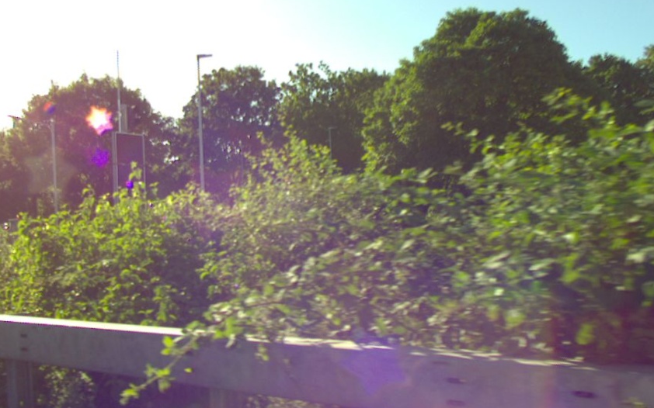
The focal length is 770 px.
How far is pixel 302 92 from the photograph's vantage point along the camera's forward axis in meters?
60.4

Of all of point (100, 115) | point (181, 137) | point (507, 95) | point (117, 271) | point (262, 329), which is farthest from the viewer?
point (181, 137)

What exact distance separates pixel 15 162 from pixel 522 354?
235ft

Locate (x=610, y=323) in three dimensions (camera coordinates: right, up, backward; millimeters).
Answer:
(711, -302, -2122)

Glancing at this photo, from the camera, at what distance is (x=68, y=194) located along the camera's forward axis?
67830mm

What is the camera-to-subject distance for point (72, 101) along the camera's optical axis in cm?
6800

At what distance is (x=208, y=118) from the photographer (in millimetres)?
70772

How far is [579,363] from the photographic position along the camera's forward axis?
7.12 feet

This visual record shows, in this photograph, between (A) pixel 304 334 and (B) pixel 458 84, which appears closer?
(A) pixel 304 334

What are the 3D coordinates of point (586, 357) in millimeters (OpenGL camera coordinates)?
(691, -411, -2238)

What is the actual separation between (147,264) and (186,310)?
0.61 m

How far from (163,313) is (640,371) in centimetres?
248

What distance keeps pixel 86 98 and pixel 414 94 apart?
116 feet

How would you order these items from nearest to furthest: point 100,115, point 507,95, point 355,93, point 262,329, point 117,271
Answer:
point 262,329, point 117,271, point 507,95, point 355,93, point 100,115

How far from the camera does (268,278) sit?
4.28 metres

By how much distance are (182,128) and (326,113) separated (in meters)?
20.1

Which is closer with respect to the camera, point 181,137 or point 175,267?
point 175,267

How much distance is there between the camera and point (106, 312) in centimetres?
449

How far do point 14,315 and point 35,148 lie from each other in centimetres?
6743

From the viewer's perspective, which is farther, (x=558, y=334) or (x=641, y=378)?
(x=558, y=334)

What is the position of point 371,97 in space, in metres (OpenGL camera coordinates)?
(3.16, 7.96, -61.62)

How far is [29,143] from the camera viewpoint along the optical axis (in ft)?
221

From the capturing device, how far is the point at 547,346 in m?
2.43
